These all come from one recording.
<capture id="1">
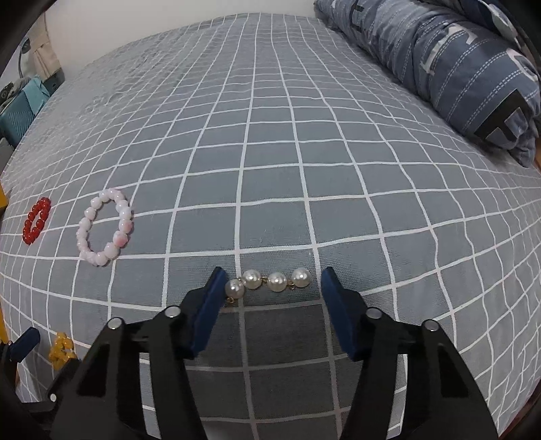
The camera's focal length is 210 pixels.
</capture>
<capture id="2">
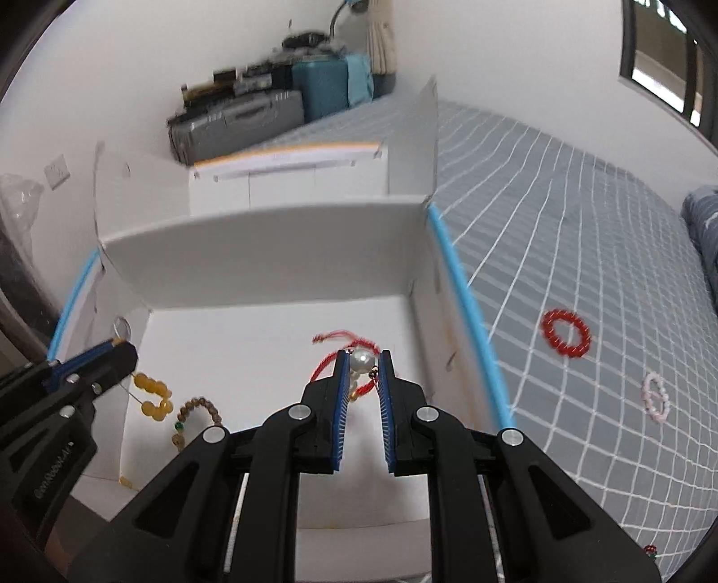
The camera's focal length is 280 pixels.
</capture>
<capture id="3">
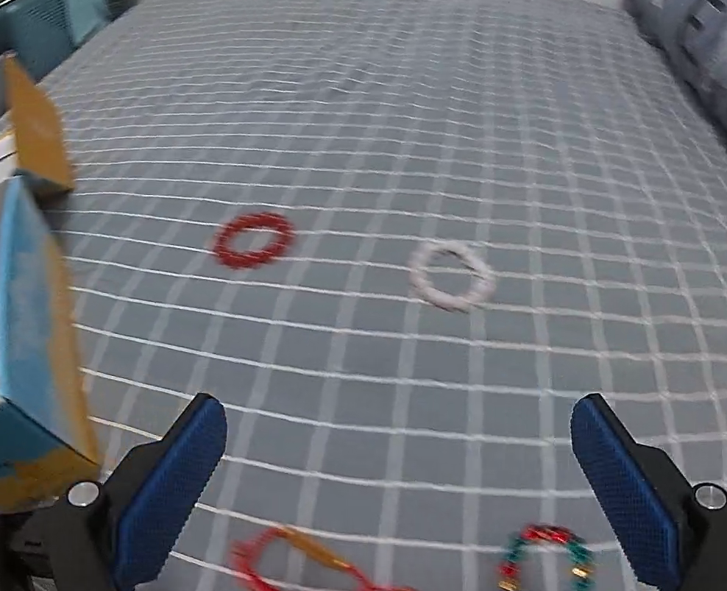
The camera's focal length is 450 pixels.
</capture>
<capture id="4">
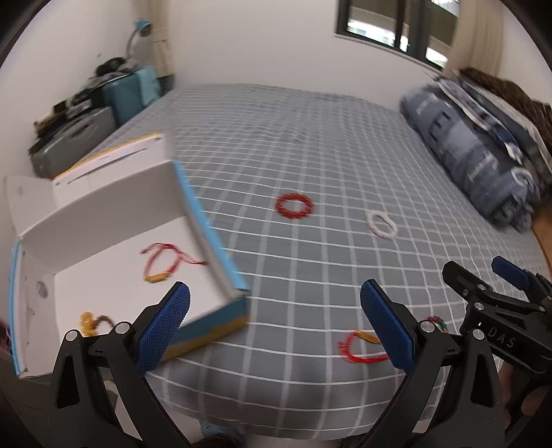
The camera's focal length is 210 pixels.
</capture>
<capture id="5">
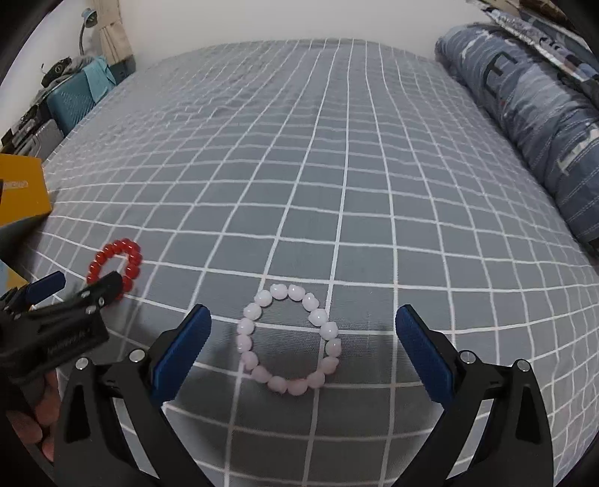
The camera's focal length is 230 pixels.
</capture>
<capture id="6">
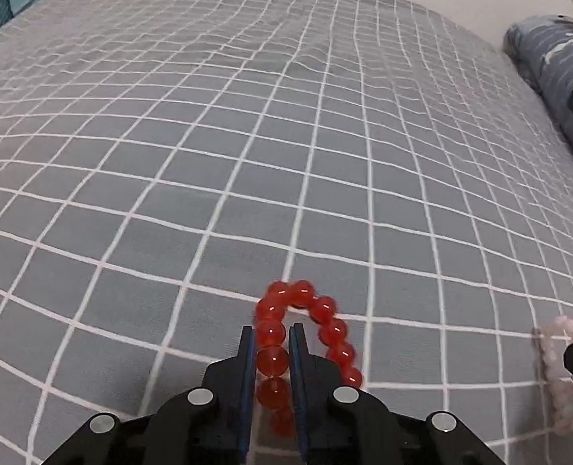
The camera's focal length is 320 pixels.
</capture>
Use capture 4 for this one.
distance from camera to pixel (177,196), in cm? 32.9 centimeters
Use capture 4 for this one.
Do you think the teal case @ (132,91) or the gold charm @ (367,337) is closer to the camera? the gold charm
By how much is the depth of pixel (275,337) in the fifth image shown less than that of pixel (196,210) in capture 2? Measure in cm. 25.4 centimeters
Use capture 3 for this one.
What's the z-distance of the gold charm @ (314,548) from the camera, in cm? 23.1 centimeters
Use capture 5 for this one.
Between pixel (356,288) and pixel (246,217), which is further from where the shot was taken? pixel (246,217)
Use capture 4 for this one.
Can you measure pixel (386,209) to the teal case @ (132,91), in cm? 124.3 centimeters
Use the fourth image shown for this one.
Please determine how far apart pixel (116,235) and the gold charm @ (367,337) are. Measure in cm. 42.7 centimeters
